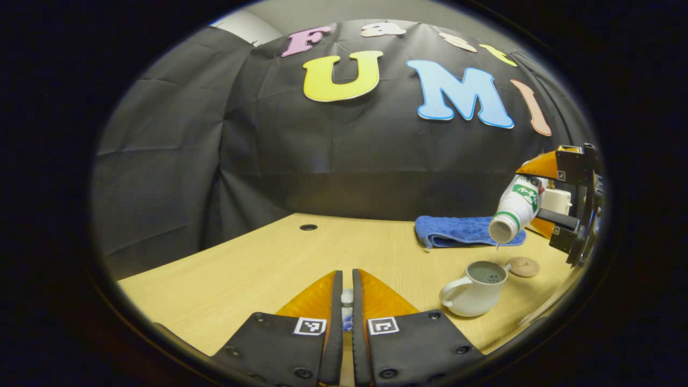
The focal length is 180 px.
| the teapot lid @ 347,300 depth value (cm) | 8.7 |
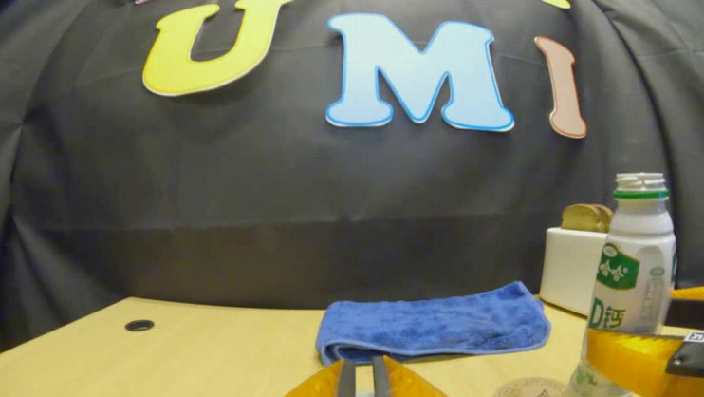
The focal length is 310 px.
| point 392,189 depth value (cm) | 57.9 |
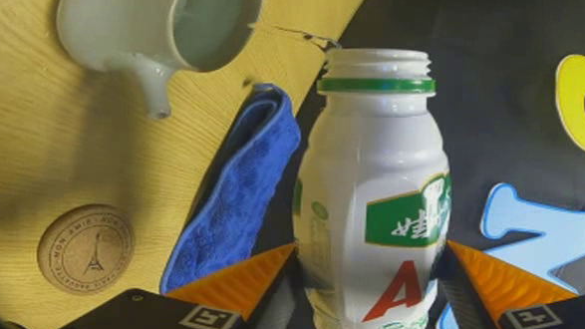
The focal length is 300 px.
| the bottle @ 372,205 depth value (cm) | 9.3 |
